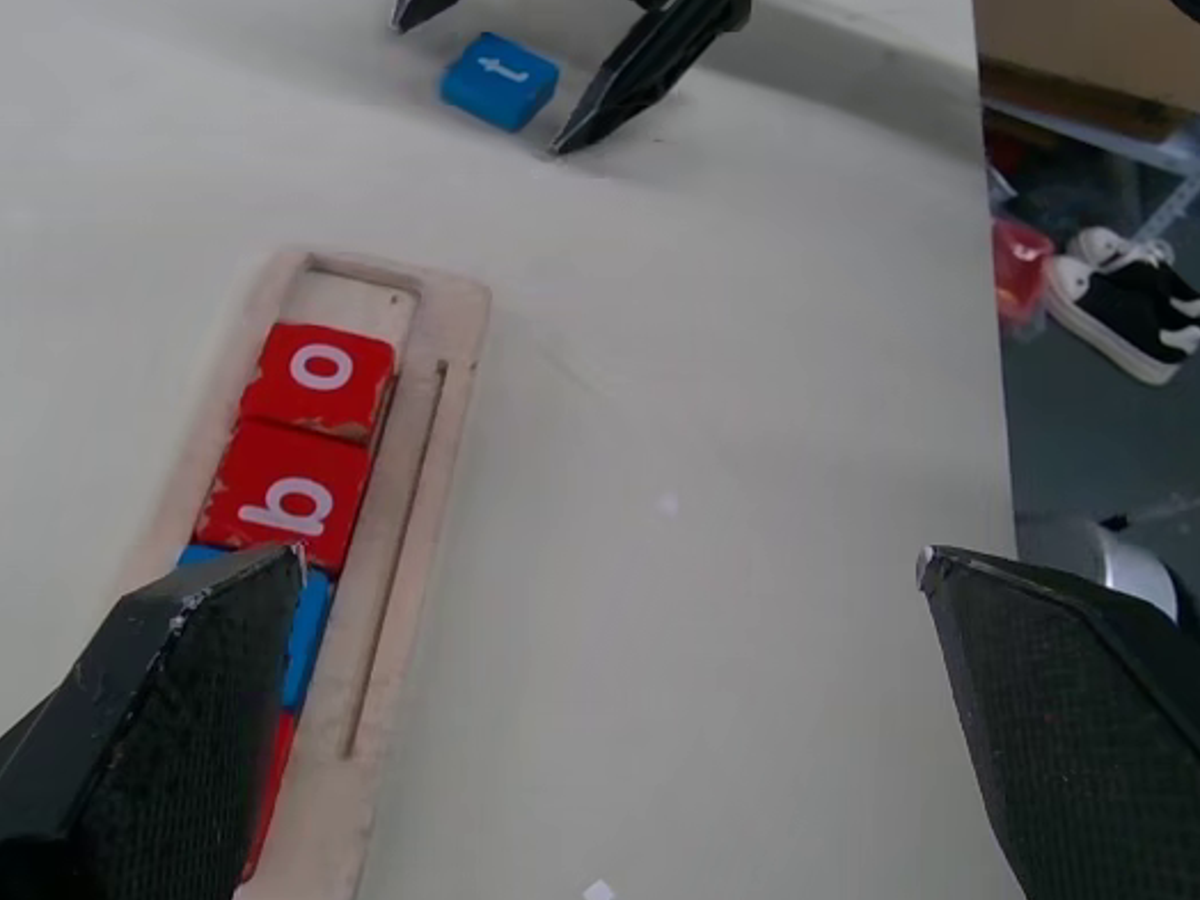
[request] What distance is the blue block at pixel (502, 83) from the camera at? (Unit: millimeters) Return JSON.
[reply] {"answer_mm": 292}
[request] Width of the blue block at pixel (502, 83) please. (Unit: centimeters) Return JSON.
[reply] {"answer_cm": 3.1}
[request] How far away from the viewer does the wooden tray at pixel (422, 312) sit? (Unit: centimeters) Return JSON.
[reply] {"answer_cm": 24.2}
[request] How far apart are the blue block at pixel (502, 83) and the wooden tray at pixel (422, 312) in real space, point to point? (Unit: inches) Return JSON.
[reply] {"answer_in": 4.0}
